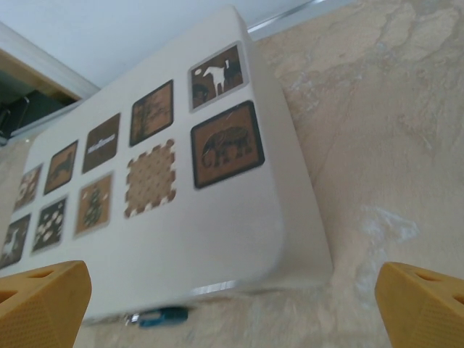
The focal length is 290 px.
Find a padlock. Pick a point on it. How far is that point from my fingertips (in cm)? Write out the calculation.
Where the fingertips would meet: pixel (232, 275), depth ≈ 9.4 cm
Padlock: pixel (161, 316), depth ≈ 18.7 cm
Ahead = object depth − fingertip depth = 18.7 − 9.4 = 9.3 cm
Right of the fingertips ≈ -4.6 cm
Down from the fingertips ≈ 6.1 cm
Distance = √(ahead² + right² + down²) = √(9.3² + (-4.6)² + 6.1²) = 12.0 cm
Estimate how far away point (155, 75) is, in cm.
20.2
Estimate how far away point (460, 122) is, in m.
0.17
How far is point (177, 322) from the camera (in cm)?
20.4
